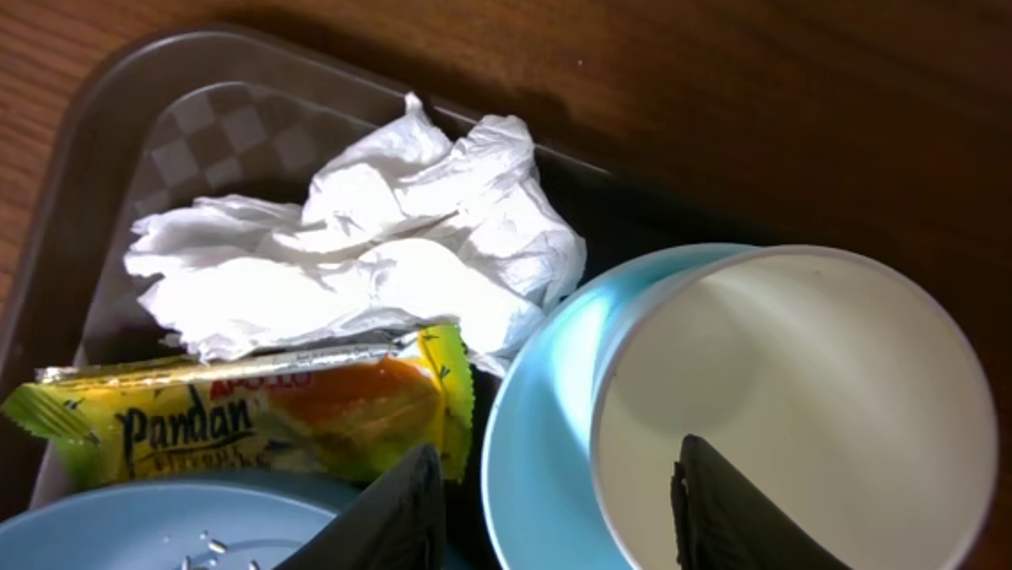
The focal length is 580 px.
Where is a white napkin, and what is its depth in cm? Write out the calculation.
Location: (425, 239)
Opposite edges: (196, 355), (541, 194)
Apparent size = √((541 − 196)² + (355 − 194)²) = 381 px
True size ≈ 10.5 cm
Depth = focal length × true size ÷ apparent size = 580 × 10.5 ÷ 381 = 16.0 cm
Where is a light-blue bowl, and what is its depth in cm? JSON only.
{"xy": [563, 562], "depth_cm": 16.4}
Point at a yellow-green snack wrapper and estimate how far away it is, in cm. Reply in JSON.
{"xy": [161, 416], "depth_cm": 17.1}
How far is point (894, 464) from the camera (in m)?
0.12
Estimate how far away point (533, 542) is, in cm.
15.7
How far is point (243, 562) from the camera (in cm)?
18.8
